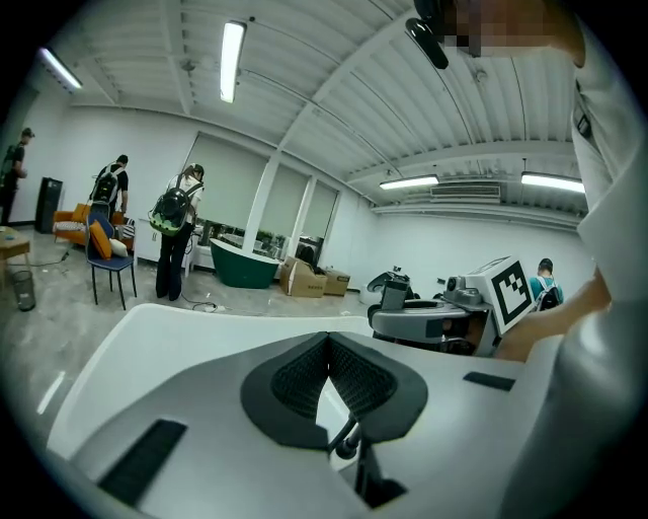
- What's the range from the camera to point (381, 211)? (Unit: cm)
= 398.0
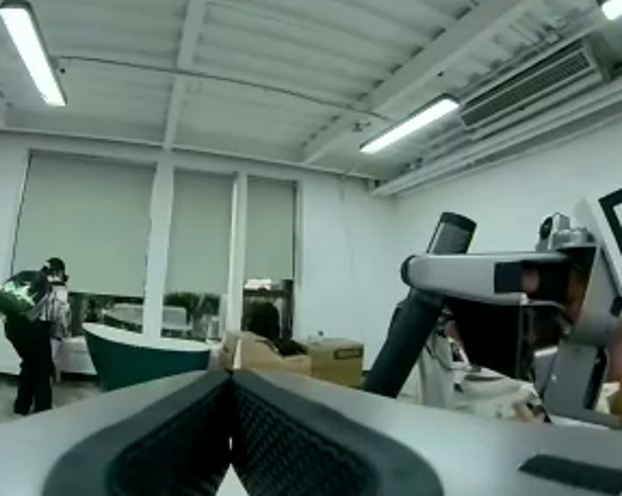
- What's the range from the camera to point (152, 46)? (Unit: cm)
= 190.5
